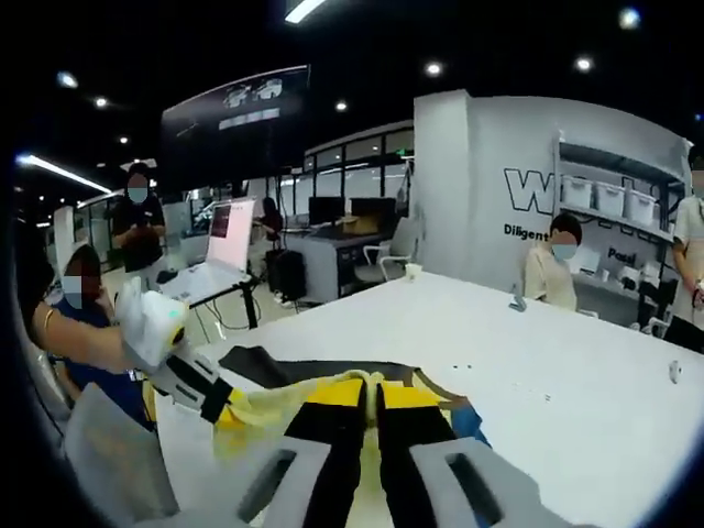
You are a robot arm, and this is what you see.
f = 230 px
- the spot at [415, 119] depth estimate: 243.3 cm
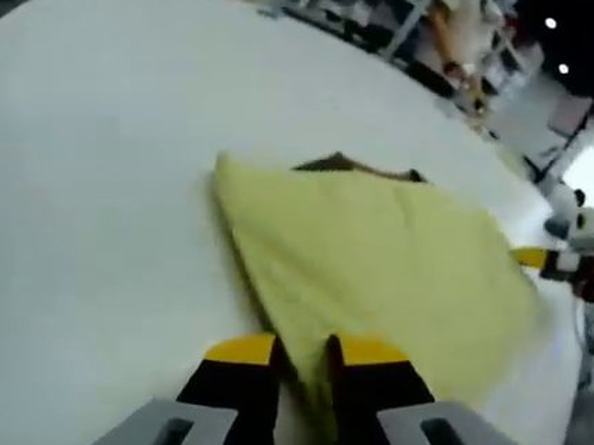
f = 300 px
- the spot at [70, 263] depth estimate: 11.0 cm
